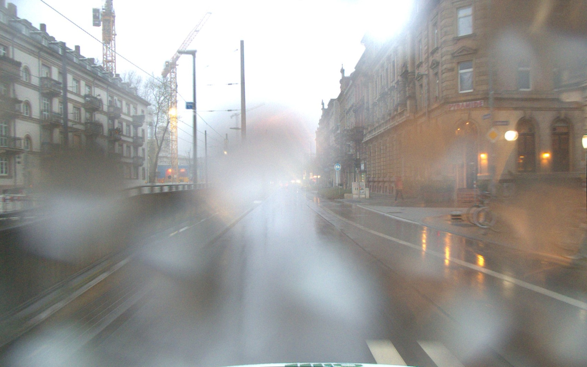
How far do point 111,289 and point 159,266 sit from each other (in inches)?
76.6

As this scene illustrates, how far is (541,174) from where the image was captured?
31.3m

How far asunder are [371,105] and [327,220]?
67.4ft

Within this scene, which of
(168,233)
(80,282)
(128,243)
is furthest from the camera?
(168,233)

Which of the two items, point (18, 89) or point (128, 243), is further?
point (18, 89)

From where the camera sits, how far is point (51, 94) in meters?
52.5

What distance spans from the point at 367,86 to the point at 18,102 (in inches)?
1590

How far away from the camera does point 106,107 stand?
68.1 m

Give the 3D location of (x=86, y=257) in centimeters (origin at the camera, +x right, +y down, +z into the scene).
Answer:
(-252, 88, 588)

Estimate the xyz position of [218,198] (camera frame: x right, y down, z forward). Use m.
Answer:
(-2.82, 0.62, 17.47)

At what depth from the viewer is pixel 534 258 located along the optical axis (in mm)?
13170

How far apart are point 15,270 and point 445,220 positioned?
16577 millimetres

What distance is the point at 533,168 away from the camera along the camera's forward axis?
31592 millimetres

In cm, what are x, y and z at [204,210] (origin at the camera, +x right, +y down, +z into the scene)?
(-272, 83, 1437)

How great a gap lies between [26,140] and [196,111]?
41.0m

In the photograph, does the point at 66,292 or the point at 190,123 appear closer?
the point at 66,292

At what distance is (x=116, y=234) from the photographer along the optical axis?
6874 mm

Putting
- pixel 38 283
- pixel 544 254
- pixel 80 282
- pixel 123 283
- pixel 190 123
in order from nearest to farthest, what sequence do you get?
1. pixel 38 283
2. pixel 80 282
3. pixel 123 283
4. pixel 544 254
5. pixel 190 123

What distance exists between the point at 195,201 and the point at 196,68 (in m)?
3.76

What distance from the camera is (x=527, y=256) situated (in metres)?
13.3

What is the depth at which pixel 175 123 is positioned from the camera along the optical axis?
14.2 metres

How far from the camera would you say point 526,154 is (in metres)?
31.5

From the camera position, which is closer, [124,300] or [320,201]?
[124,300]
